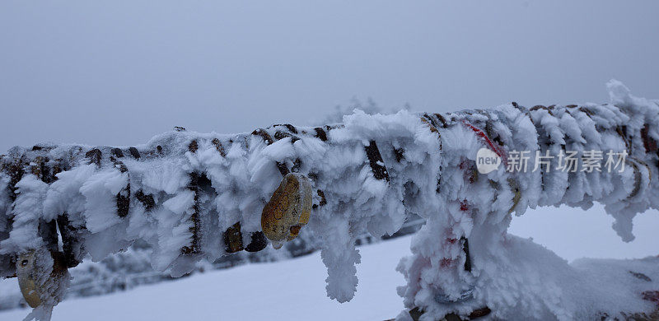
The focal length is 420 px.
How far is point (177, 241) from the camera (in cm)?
31.7
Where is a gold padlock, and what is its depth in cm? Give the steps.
Location: (287, 209)
Endpoints: (273, 246), (302, 174)
Size in pixels = √((302 − 273)² + (246 − 174)²) = 78 px
Actual size ≈ 5.5 cm
Depth = focal length × actual size ÷ size in pixels = 420 × 5.5 ÷ 78 = 29.6 cm
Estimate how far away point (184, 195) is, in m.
0.32
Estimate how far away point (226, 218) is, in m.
0.33
